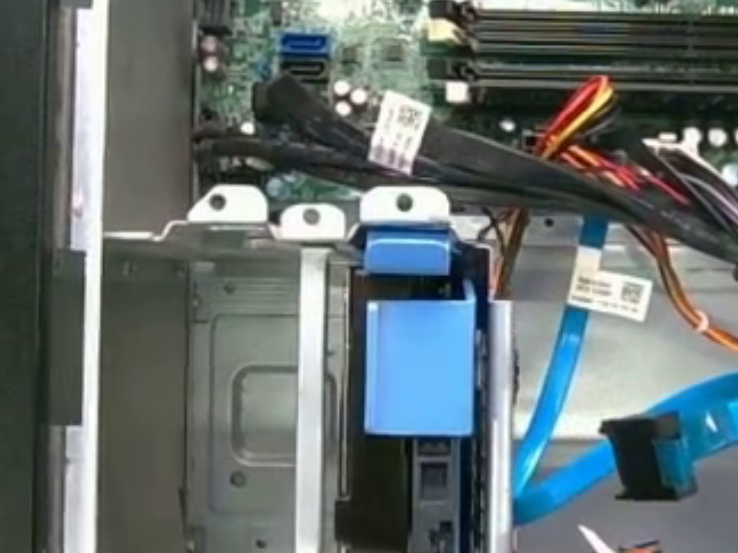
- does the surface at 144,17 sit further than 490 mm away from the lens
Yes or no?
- no
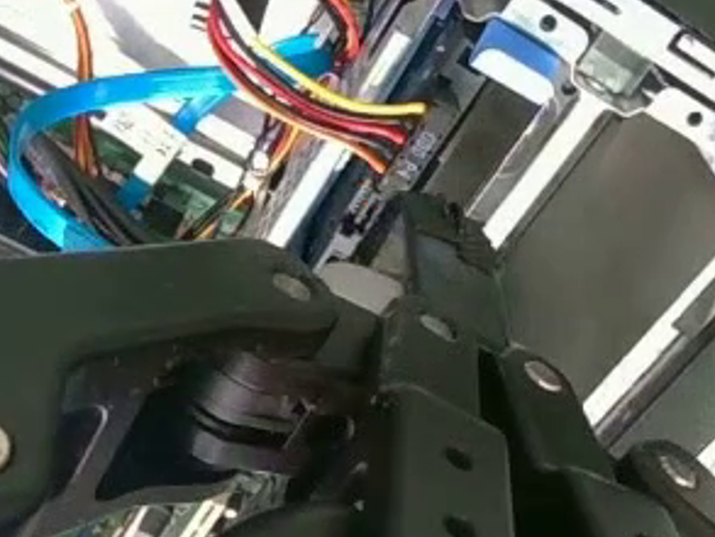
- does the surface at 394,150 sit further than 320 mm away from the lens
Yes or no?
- no
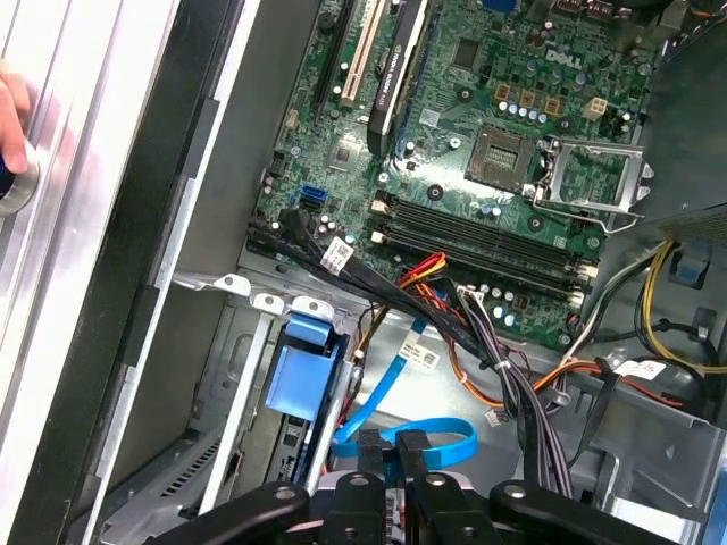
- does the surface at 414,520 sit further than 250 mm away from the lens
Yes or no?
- no
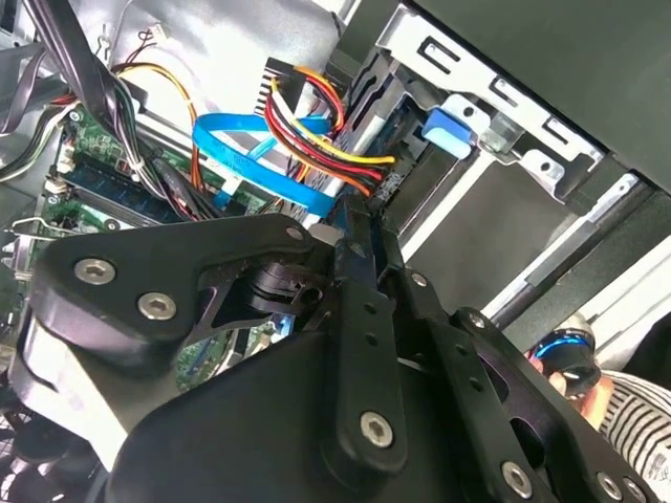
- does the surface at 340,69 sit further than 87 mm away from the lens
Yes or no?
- yes
